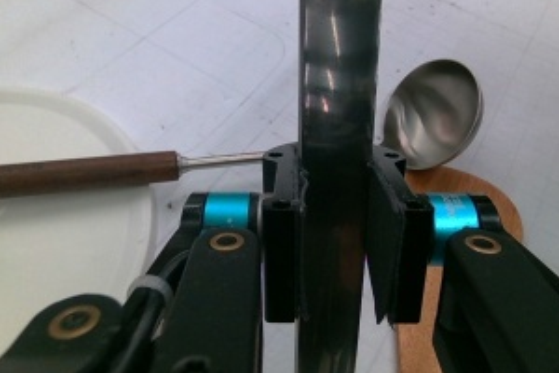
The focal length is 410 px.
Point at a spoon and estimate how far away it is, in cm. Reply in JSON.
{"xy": [435, 112], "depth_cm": 24.5}
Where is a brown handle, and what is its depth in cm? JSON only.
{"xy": [40, 178], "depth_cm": 20.5}
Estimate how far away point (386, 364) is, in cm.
19.6
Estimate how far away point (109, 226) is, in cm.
21.3
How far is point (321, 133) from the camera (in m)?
0.096
